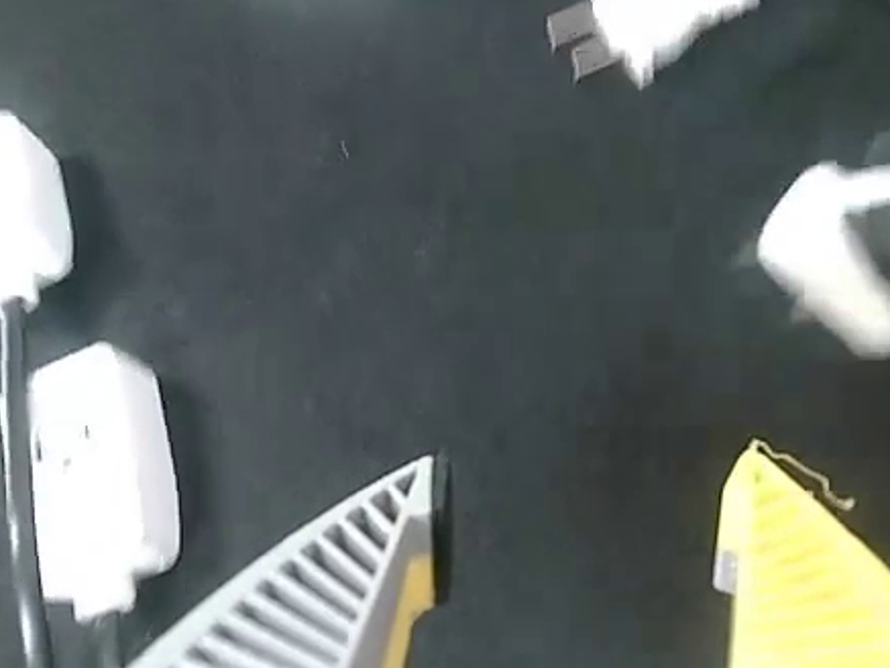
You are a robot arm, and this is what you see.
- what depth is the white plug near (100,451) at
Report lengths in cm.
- 20 cm.
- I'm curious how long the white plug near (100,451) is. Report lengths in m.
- 0.06 m.
